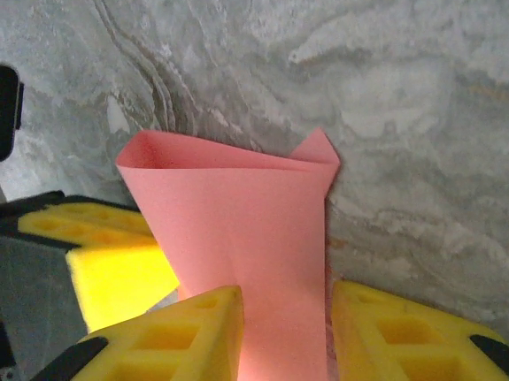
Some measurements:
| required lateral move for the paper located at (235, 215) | Left. |
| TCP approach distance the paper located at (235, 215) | 14 mm. |
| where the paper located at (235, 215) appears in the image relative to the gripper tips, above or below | Above. |
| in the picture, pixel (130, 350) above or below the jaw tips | Below. |
